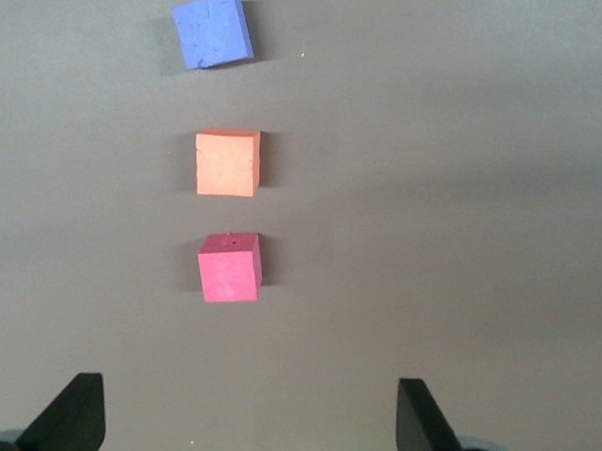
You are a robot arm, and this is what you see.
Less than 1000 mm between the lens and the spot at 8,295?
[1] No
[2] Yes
2
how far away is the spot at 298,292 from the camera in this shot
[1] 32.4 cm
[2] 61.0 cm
2
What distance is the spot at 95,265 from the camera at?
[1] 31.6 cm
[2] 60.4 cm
2
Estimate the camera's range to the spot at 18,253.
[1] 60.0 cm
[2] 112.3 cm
1
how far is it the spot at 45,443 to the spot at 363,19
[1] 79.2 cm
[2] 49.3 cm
2
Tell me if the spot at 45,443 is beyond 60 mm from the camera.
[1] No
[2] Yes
2
